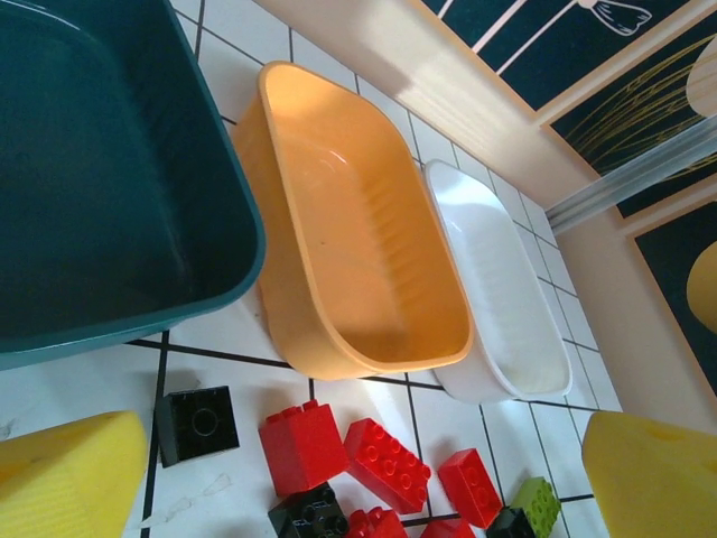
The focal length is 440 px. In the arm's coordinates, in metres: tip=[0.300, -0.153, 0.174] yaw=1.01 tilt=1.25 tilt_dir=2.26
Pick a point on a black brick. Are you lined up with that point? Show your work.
Black brick: at (196, 423)
Spot straight below the gripper: (105, 522)
Gap right in the picture ~ 0.021 m
Gap up in the picture ~ 0.043 m
Picture right, in the arm's axes = (cos(yaw), sin(yaw)) = (cos(1.01), sin(1.01)) = (0.532, 0.847)
Picture up, in the arm's axes = (-sin(yaw), cos(yaw)) = (-0.847, 0.532)
Move = gap right * picture right + gap up * picture up = 0.021 * (0.532, 0.847) + 0.043 * (-0.847, 0.532) = (-0.025, 0.041) m
New position = tip + move = (0.300, -0.153) + (-0.025, 0.041) = (0.275, -0.112) m
Length of the move = sqrt((-0.025)**2 + 0.041**2) = 0.048 m
Lined up (within 0.02 m)? 0.048 >= 0.02, so no
